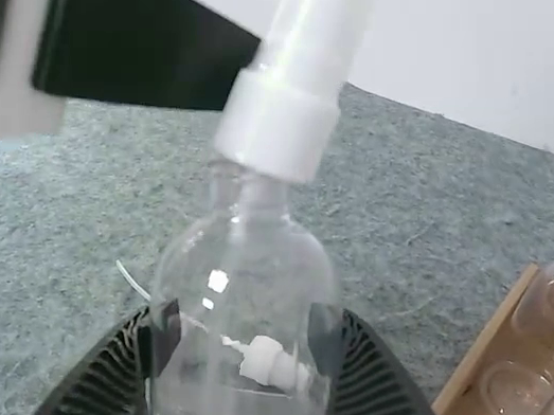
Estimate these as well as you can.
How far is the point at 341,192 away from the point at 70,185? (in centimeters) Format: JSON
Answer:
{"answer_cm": 22.3}
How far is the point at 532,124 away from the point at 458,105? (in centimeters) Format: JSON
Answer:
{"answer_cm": 7.5}
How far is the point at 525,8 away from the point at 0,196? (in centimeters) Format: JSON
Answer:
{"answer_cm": 48.0}
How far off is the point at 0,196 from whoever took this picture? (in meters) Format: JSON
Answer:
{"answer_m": 0.368}
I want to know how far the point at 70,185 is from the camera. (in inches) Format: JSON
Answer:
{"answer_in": 14.8}
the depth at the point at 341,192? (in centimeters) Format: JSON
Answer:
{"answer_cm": 41.5}
